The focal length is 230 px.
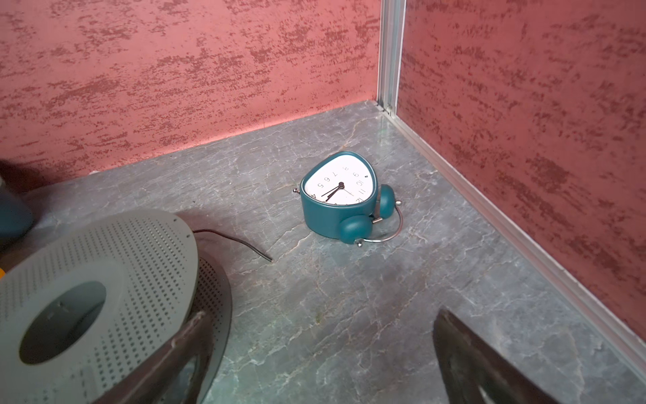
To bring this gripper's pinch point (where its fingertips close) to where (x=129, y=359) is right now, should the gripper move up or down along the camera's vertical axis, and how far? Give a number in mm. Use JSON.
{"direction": "down", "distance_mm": 45}

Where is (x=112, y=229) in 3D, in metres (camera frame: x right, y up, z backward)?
(-0.206, -0.031, -0.226)

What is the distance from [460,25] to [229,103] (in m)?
0.395

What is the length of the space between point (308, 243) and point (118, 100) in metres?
0.421

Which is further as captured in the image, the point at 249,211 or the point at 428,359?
the point at 249,211

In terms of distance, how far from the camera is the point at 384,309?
204 millimetres

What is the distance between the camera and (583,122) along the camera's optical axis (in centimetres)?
20.3

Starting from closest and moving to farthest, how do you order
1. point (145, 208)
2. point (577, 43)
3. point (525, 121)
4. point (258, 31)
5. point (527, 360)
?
point (527, 360)
point (577, 43)
point (525, 121)
point (145, 208)
point (258, 31)

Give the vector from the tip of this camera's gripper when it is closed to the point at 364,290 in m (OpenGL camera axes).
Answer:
(0.045, -0.034, -0.124)

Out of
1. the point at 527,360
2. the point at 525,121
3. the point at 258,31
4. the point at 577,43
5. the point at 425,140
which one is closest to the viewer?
the point at 527,360

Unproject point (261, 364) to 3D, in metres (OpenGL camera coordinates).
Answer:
(-0.048, -0.131, -0.189)

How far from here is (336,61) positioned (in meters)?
0.450

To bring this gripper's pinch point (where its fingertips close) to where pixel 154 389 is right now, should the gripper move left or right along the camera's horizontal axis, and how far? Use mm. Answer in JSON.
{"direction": "left", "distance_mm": 47}

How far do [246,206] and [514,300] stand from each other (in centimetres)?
30.5

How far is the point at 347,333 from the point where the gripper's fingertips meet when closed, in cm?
12.1

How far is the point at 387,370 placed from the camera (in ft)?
0.573

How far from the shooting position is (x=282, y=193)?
0.325 meters

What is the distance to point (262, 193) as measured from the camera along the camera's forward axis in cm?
33.1

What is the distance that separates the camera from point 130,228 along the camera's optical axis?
0.740 ft

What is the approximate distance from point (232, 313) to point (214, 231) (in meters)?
0.097

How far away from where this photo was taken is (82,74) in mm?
364

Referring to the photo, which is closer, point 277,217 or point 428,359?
point 428,359

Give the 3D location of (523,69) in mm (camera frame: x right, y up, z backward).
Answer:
(216, 125, -239)

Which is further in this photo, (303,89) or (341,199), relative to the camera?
(303,89)

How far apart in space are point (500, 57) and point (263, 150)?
348 millimetres

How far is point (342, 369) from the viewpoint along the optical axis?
17.9cm

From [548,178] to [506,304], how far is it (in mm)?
144
